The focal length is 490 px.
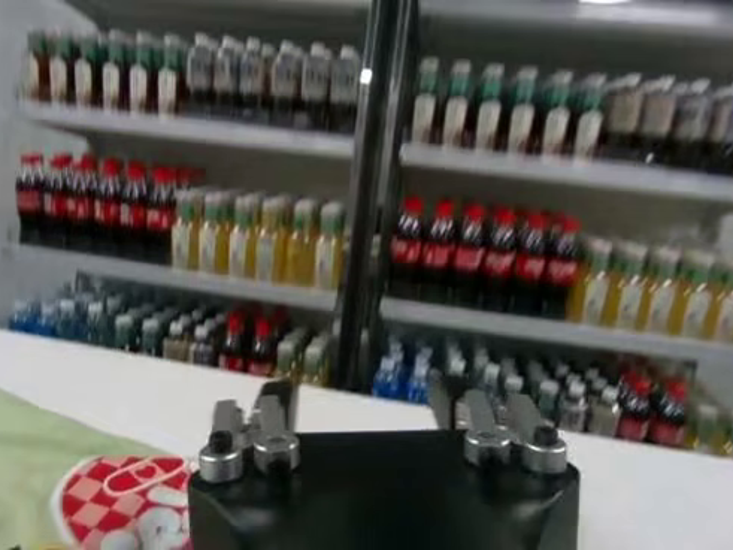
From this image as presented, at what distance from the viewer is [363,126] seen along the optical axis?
1.015m

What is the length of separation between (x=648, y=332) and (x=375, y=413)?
3.097 ft

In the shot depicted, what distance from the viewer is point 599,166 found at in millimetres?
1077

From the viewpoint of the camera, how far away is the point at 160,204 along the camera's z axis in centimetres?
120.6

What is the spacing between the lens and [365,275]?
3.466ft

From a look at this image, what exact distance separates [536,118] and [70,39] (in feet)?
3.811

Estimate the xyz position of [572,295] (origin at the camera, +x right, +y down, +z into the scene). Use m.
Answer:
(0.476, 0.047, 1.141)

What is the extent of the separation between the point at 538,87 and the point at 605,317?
1.788 feet

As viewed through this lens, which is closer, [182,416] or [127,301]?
[182,416]

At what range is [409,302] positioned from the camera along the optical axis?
112.4 cm

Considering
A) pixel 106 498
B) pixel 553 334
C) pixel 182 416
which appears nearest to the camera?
pixel 106 498

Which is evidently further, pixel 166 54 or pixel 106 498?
pixel 166 54

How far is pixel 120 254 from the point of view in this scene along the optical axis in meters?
1.232

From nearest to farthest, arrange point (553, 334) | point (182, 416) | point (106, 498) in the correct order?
point (106, 498)
point (182, 416)
point (553, 334)

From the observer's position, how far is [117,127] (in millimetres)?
1187

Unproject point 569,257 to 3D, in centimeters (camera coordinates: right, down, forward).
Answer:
(46.0, -3.9, 111.8)

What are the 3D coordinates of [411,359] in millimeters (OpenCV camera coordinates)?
(116, 220, 1279)

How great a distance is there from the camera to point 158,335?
49.16 inches

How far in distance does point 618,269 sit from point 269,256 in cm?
80.5

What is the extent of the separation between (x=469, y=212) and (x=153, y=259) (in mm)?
796

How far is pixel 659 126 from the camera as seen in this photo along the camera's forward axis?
1.089 m

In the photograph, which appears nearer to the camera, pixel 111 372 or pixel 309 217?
pixel 111 372

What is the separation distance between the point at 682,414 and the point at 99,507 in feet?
3.968
